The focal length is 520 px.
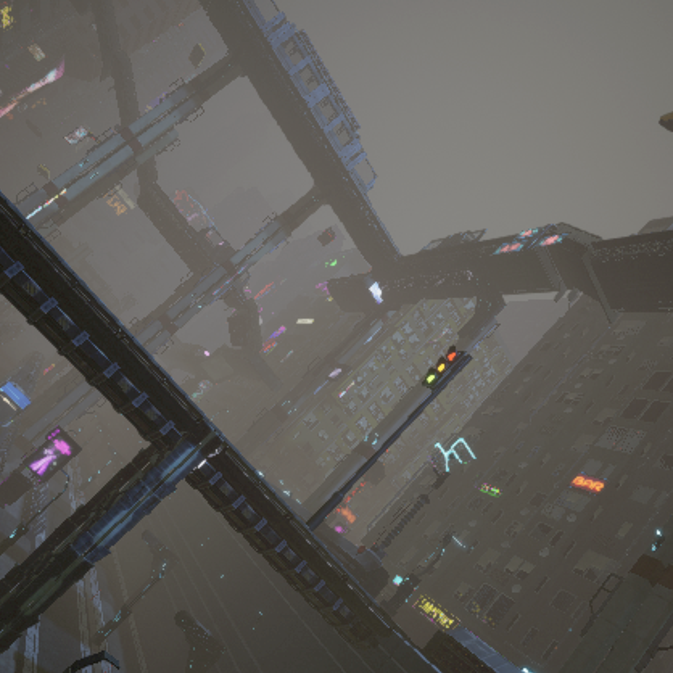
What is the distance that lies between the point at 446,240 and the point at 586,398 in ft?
71.3

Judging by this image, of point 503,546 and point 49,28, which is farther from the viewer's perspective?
point 49,28

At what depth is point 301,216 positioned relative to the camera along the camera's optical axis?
60.0m

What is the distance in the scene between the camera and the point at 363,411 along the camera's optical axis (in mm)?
77988

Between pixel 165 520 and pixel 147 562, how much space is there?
4.88m

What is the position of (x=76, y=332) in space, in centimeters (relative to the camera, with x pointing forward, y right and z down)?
(1584, -824, -5)

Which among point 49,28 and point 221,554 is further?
point 49,28

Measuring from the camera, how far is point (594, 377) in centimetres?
4383

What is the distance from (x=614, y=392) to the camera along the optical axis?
43.2m

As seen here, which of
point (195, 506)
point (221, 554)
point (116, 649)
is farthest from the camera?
point (195, 506)

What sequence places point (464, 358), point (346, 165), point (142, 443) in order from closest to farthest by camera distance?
point (464, 358) → point (346, 165) → point (142, 443)

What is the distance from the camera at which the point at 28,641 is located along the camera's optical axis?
20.9m

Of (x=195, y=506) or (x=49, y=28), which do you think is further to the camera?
(x=49, y=28)

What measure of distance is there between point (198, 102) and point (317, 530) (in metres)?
44.1

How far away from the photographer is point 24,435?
46281mm

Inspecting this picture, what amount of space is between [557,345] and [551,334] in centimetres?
215

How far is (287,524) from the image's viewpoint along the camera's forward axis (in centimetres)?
1922

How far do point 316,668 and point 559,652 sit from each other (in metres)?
14.9

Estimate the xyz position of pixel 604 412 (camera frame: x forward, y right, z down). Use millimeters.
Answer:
(41988, 21099, 6379)

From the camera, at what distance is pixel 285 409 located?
196ft

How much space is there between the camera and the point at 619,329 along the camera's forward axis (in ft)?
155

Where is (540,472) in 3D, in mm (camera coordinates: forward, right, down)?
(39797, 15537, 10707)

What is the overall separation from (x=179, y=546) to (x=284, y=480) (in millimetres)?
36610
